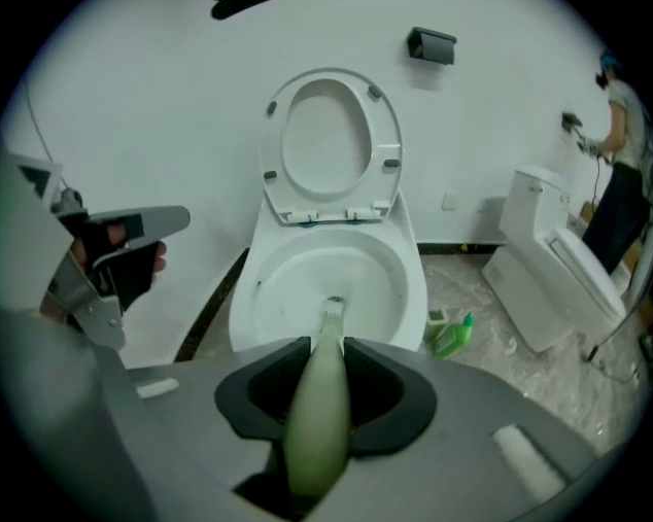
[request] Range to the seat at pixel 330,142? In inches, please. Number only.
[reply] 13.2
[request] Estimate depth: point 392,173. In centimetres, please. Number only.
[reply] 32.7
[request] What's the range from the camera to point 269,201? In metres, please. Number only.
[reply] 0.412
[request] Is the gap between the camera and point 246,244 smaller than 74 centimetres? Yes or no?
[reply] No.
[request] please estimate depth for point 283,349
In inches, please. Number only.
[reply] 3.3
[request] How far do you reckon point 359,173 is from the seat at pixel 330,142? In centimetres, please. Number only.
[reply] 11.0
